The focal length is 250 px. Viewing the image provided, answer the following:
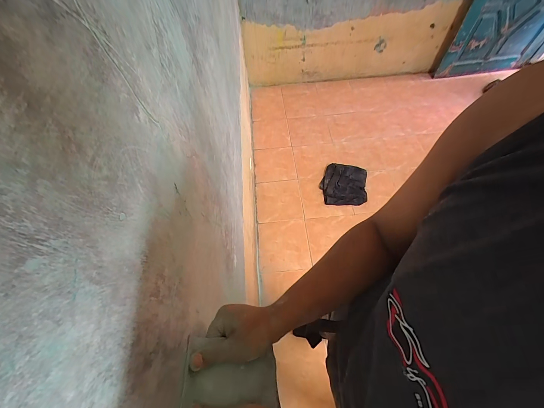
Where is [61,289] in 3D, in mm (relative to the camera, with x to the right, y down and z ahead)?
(-115, 47, 138)

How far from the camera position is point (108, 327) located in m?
0.172

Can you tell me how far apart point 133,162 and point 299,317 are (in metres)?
0.294

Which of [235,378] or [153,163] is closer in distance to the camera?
[153,163]

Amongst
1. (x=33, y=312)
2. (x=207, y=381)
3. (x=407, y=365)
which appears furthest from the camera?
(x=207, y=381)

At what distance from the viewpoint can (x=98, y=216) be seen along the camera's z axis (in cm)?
17.3

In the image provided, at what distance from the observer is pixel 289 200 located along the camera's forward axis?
158.9cm

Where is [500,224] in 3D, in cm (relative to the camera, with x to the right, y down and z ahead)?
(15.4, 1.4, 17.0)

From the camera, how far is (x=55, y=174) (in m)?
0.142

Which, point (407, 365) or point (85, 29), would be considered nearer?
point (85, 29)

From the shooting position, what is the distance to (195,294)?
34.7cm

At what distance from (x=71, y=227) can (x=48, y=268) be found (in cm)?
2.6

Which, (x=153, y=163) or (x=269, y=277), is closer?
(x=153, y=163)

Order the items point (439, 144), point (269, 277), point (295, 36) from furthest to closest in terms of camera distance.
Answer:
point (295, 36), point (269, 277), point (439, 144)

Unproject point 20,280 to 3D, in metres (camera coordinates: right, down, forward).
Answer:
(-0.116, 0.035, 0.116)

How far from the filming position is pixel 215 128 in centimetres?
62.4

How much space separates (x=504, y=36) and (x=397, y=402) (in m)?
2.550

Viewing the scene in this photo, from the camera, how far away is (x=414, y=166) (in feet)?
5.551

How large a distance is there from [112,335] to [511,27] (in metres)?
2.674

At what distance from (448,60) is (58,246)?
251.1cm

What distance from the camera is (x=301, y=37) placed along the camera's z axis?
1960 millimetres

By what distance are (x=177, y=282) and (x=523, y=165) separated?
32.3cm

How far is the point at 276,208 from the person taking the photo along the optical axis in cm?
156.9
